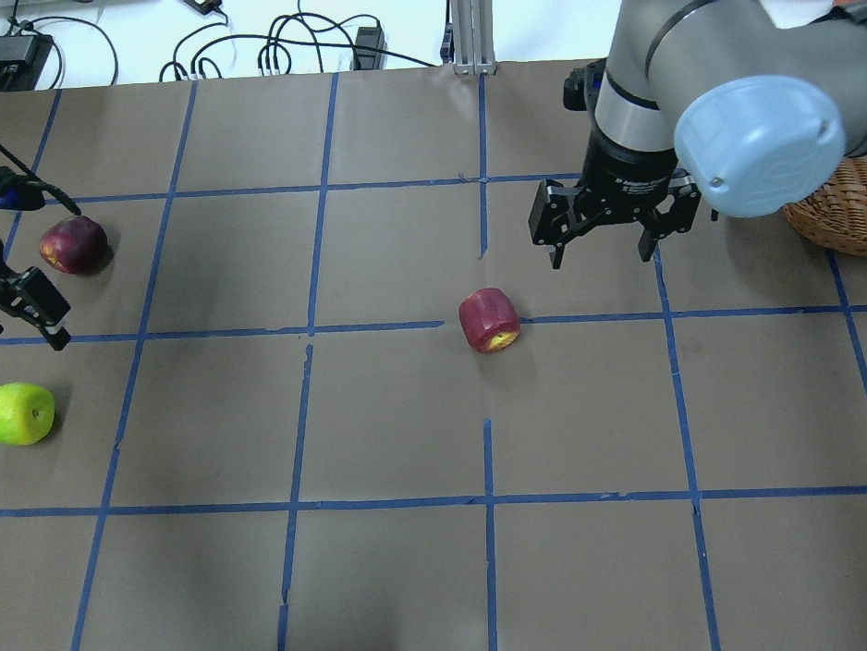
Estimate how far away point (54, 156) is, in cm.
104.8
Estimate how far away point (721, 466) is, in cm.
78.8
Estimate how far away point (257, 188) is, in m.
0.996
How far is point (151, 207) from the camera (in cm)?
99.3
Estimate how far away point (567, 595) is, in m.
0.738
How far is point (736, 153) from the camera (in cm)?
33.1
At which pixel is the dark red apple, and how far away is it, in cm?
(74, 245), 90.2 cm
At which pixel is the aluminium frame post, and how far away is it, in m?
(473, 20), 0.974 m
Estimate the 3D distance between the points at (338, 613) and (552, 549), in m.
0.257
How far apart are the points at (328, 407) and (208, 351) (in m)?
0.195
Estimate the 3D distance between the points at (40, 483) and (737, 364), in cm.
91.0
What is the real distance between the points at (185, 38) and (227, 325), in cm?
69.8
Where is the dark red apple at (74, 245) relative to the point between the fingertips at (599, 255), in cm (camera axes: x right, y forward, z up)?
-68.4, 24.8, 4.4
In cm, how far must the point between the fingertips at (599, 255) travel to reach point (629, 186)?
14.2
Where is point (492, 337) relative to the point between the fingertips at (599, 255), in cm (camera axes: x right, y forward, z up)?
-10.3, 16.9, -8.4
